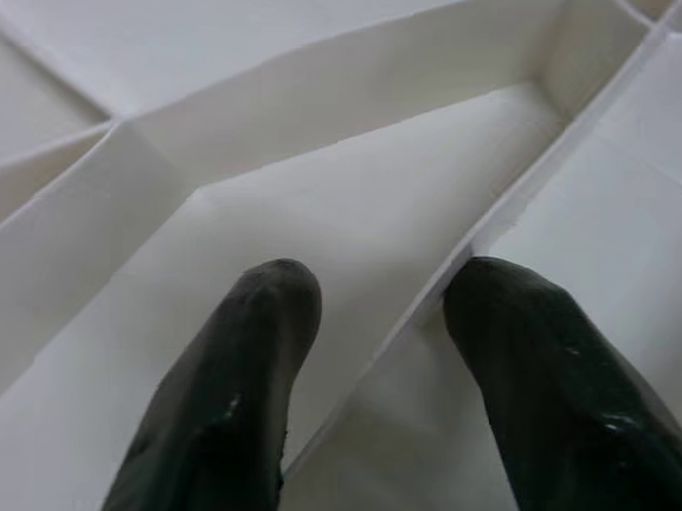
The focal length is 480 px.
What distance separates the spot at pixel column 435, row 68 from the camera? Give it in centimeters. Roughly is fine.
Estimated at 12 centimeters.
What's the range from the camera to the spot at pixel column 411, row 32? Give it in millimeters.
I'd estimate 112 millimeters.
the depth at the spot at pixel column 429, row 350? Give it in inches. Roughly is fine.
4 inches or so.
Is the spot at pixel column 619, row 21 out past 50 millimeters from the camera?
yes
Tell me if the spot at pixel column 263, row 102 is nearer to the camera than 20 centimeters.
yes
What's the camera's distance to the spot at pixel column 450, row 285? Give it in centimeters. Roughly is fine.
10 centimeters or so.
